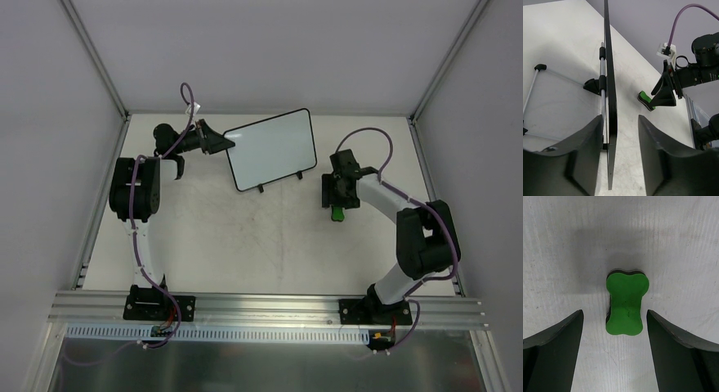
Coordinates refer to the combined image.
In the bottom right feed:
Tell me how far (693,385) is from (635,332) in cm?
10.9

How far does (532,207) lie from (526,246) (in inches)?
1.38

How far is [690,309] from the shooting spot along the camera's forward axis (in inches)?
7.34

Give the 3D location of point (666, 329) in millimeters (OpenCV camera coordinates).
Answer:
(28, 22, 97)

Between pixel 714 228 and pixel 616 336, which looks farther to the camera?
pixel 616 336

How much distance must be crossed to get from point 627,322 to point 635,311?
1.5 cm

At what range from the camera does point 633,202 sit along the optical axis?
0.136 meters

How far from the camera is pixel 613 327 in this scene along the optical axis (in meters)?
0.171

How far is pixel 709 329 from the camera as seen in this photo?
201mm

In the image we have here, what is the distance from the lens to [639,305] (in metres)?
0.162

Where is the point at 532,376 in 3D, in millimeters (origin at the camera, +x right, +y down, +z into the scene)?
(-35, 33, 61)

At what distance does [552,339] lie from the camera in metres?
0.078

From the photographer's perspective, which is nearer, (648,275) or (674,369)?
(674,369)

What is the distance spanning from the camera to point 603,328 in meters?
0.194

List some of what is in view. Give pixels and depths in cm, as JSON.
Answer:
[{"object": "eraser", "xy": [625, 304], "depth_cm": 15.9}]

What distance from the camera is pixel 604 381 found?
0.788 ft

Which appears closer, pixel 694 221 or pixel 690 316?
pixel 694 221

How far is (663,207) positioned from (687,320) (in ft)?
0.421
